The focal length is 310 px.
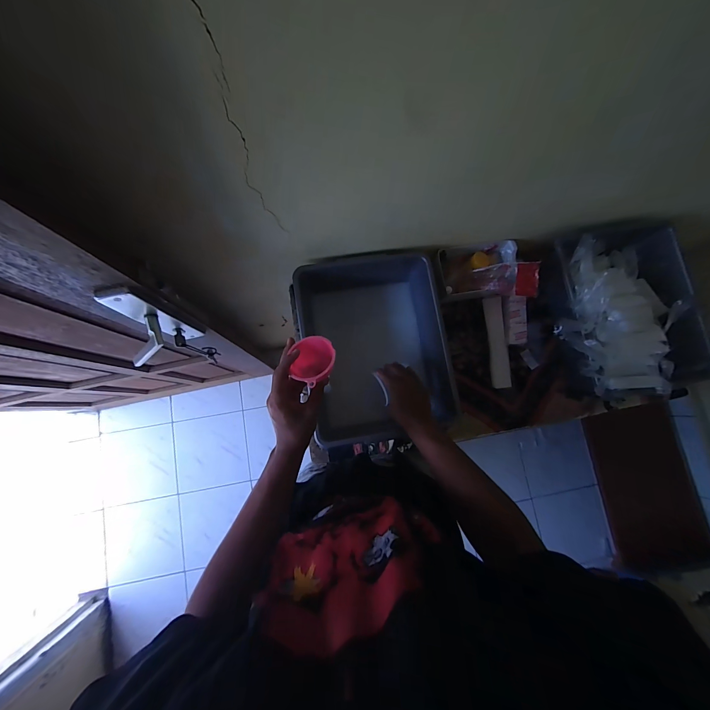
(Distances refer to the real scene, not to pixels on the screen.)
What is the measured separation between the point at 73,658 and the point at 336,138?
69.49 inches

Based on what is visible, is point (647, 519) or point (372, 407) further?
point (647, 519)

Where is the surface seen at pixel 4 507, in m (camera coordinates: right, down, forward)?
(-1.612, 0.702, 1.419)

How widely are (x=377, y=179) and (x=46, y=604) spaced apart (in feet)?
7.559

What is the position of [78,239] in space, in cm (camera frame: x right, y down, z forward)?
(-33.9, -14.1, 37.8)

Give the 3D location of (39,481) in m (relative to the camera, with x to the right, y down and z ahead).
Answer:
(-1.365, 0.549, 1.336)

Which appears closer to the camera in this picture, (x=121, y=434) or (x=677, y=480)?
(x=677, y=480)

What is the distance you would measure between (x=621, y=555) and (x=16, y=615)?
2.680m

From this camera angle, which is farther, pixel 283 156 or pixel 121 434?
pixel 121 434

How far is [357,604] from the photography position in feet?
0.908

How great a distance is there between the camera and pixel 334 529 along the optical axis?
1.277ft

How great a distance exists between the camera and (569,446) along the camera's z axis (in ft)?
4.491

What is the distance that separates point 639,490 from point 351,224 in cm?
128.1

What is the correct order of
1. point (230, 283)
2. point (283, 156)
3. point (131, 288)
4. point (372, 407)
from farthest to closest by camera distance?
point (372, 407) → point (230, 283) → point (283, 156) → point (131, 288)

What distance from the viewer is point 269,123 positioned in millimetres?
548

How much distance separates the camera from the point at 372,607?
10.45 inches

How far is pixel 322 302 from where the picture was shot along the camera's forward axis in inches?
27.93

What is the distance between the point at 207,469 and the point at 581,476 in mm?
1622

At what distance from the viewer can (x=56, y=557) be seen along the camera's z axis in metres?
1.421

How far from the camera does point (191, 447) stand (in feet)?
4.375

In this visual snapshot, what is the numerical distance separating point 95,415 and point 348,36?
154.9 centimetres

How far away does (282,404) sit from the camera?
1.495 feet

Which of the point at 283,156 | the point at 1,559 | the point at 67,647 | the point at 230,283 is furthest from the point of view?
the point at 1,559
